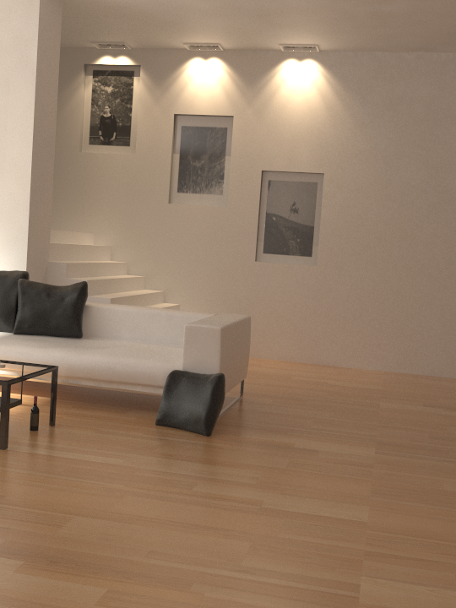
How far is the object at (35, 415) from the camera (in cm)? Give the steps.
Edge pixels: (35, 396), (34, 431)
True size ≈ 23.9 cm
Apparent size = √((35 − 34)² + (431 − 396)²) = 35 px
Focal length ≈ 750 px
Depth = focal length × true size / apparent size = 750 × 23.9 / 35 = 512.1 cm
